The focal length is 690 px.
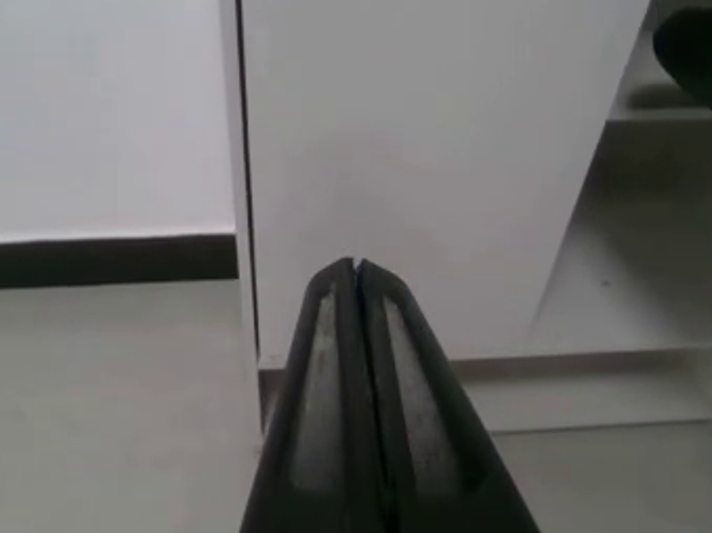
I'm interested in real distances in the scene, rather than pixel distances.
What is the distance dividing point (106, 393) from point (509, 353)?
391mm

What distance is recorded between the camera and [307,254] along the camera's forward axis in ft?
1.603

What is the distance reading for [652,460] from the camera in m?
0.679

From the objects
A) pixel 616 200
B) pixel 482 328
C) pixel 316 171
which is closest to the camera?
pixel 316 171

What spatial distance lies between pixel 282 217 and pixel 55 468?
13.64 inches

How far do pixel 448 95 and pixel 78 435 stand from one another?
0.462m

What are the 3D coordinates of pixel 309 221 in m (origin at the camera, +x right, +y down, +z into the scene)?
(-0.033, -0.030, 0.469)

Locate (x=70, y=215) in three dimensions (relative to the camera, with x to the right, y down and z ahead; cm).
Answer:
(-30.3, -5.5, 70.4)

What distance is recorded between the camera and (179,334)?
0.719 meters

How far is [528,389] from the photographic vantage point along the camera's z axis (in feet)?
2.309

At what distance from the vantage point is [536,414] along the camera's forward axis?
0.696m

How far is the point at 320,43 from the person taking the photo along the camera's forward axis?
0.391 metres

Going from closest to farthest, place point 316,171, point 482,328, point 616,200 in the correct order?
point 316,171
point 482,328
point 616,200

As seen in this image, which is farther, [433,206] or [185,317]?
[185,317]

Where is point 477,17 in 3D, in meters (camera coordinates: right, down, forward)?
(0.067, -0.139, 0.398)

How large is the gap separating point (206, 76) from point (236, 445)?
349 mm

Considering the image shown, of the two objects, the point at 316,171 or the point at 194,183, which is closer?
the point at 316,171

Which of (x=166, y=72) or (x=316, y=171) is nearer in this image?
(x=316, y=171)

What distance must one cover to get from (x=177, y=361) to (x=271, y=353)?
19.4cm

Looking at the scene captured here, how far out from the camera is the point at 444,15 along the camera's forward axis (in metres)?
0.394

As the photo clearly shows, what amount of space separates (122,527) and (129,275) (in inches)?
11.42

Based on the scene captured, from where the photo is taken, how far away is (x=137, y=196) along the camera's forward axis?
0.707 meters

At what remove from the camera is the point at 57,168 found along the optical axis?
67.1 cm
